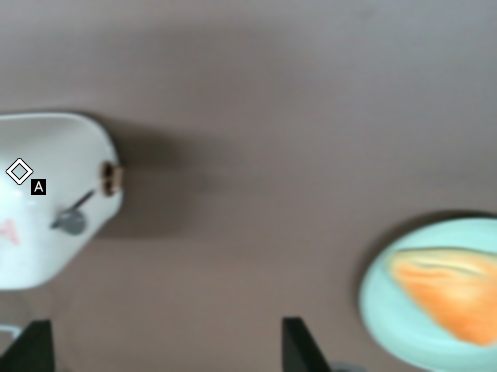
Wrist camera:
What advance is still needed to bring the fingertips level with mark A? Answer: Around 0.163 metres.
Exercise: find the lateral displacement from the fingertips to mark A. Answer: Left by 0.133 metres.
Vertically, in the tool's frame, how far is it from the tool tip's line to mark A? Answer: Up by 0.041 metres.
